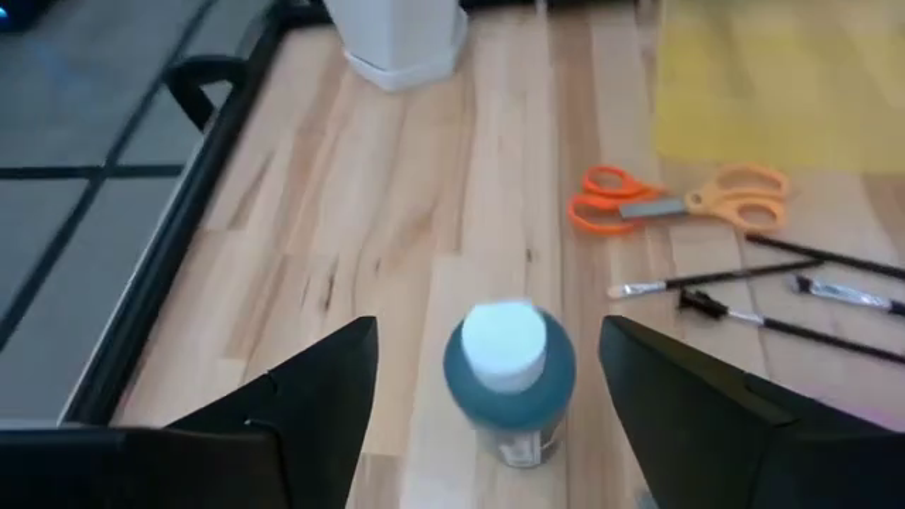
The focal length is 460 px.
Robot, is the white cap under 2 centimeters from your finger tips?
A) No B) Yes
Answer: A
